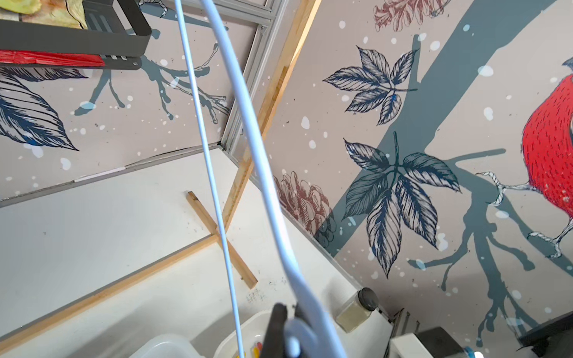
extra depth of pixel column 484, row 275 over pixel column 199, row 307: 88 mm
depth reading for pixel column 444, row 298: 659 mm
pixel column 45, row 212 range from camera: 502 mm
